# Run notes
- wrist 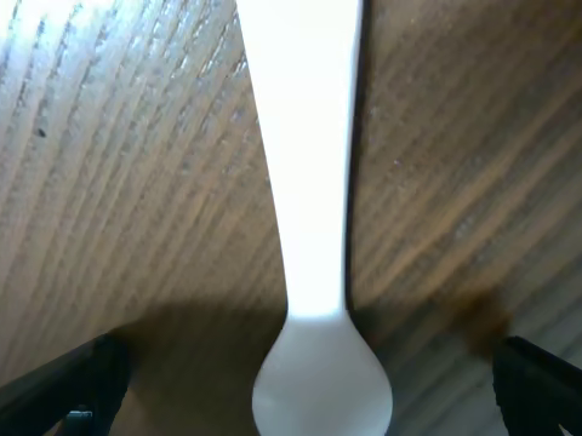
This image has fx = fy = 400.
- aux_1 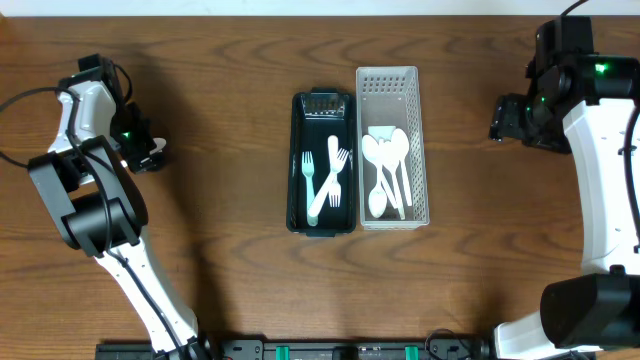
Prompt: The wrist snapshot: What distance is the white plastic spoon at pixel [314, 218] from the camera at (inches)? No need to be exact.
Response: 3in

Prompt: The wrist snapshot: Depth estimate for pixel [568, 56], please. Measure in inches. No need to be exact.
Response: 3in

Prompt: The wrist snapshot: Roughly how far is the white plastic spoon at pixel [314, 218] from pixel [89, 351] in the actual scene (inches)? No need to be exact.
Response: 2in

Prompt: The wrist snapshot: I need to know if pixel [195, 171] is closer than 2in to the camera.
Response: No

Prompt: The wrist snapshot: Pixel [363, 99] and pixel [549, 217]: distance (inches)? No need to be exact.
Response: 2in

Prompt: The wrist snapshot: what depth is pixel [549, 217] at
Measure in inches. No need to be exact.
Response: 3in

